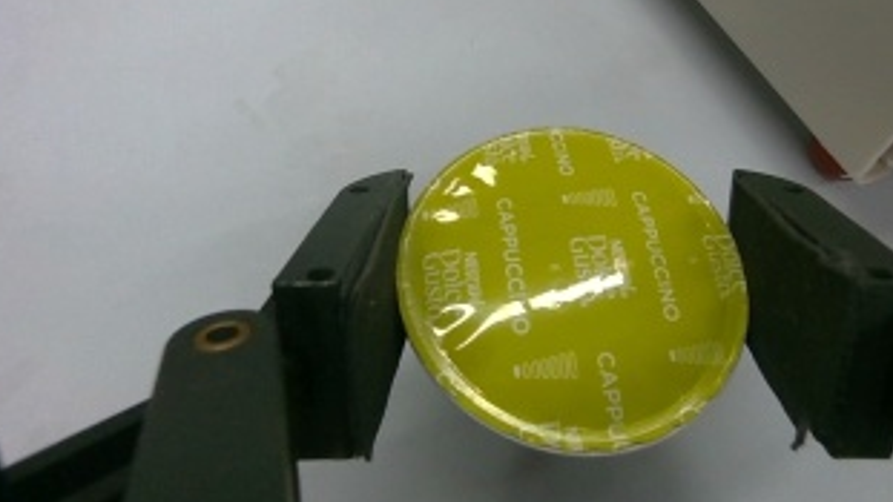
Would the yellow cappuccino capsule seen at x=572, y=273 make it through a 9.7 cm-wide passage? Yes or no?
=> yes
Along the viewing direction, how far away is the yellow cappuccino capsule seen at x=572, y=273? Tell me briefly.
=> The distance from the camera to the yellow cappuccino capsule seen at x=572, y=273 is 8.8 cm.
